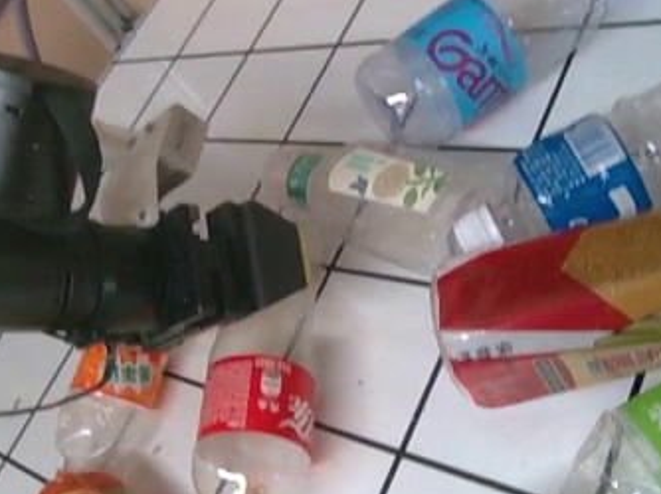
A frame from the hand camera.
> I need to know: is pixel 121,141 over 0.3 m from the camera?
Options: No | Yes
Yes
